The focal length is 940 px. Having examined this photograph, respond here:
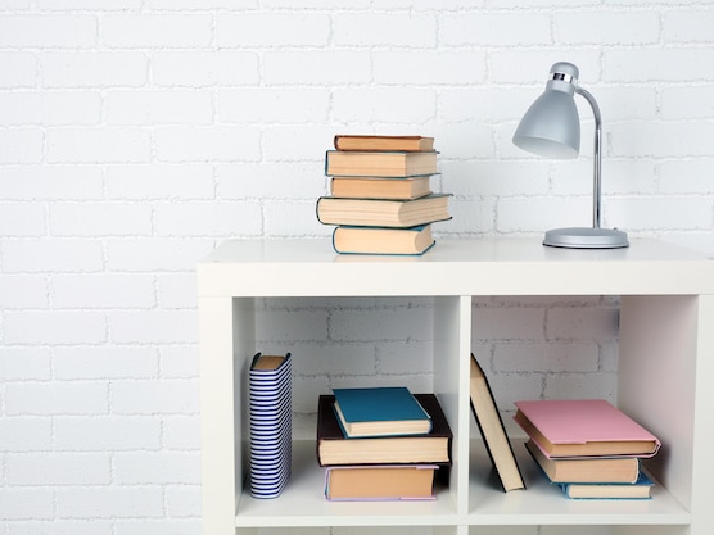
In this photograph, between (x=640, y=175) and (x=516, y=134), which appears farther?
(x=640, y=175)

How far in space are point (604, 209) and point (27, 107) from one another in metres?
1.29

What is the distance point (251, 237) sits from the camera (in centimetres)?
209

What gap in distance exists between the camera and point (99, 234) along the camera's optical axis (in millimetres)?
2078

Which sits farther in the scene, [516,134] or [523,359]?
[523,359]

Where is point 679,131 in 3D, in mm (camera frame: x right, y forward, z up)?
(714, 2078, 301)

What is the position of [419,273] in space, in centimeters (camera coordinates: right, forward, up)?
(11, 159, -1)

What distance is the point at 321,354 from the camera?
6.99ft

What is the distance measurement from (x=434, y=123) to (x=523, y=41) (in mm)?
261

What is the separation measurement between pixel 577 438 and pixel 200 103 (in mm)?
1056

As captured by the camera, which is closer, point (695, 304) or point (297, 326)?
point (695, 304)

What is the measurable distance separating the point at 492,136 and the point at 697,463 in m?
0.82

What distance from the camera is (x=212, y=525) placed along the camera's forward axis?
5.35 feet

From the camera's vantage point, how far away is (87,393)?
2128mm

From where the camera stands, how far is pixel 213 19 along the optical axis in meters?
2.03

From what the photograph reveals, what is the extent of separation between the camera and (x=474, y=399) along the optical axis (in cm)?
172

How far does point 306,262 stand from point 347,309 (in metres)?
0.55

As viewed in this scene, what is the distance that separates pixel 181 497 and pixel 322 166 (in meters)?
0.83

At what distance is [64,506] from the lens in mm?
2165

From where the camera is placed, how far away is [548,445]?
1.74m

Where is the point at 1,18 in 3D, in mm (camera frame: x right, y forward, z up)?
(-771, 2025, 541)
